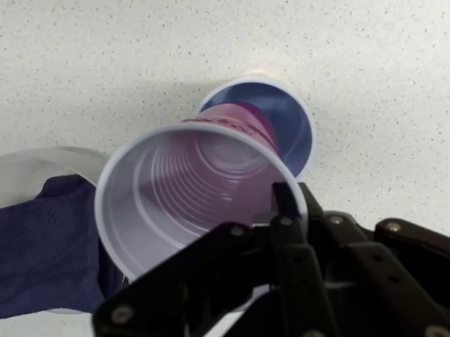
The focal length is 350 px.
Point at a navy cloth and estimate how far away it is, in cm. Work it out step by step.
Location: (41, 267)
Opposite edges: (35, 198), (42, 310)
Size in the image = √((42 − 35)² + (310 − 198)²) = 112 px
True size ≈ 12.2 cm
Depth = focal length × true size ÷ size in the image = 350 × 12.2 ÷ 112 = 38.1 cm
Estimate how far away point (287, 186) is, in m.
0.159
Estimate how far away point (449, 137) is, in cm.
36.7
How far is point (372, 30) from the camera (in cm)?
33.8
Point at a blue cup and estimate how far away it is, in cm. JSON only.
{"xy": [256, 90], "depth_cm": 35.5}
